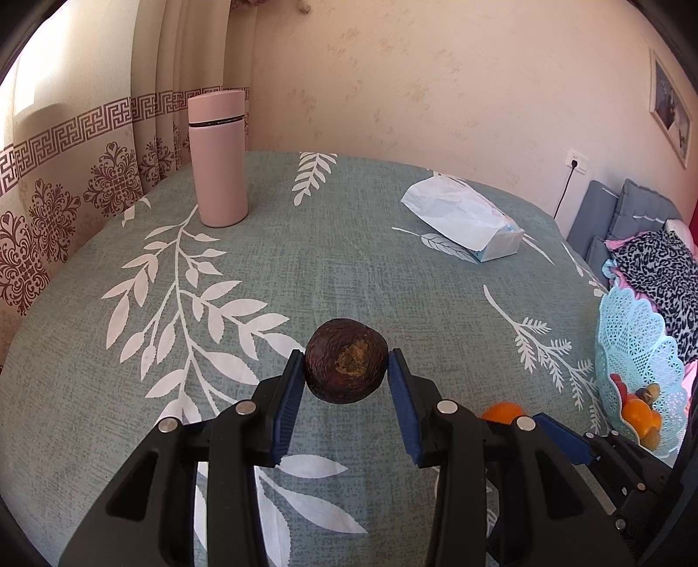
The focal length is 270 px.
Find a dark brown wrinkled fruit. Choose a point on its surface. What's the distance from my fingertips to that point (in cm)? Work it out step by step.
Where the fingertips would meet: at (345, 358), depth ≈ 13.1 cm
Dark brown wrinkled fruit: at (345, 353), depth ≈ 11.4 cm
Forward = object depth - fingertip depth = 11.4 - 13.1 = -1.7 cm
Right of the fingertips ≈ 0.0 cm
Down from the fingertips ≈ -0.7 cm
Straight-line distance = sqrt(forward^2 + right^2 + down^2) = sqrt((-1.7)^2 + 0.0^2 + (-0.7)^2) = 1.8 cm
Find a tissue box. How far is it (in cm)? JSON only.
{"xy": [505, 243], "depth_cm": 29.5}
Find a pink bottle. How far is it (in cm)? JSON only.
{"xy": [217, 115], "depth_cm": 20.7}
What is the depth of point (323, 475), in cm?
12.7
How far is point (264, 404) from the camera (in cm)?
8.1
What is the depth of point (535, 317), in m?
0.24
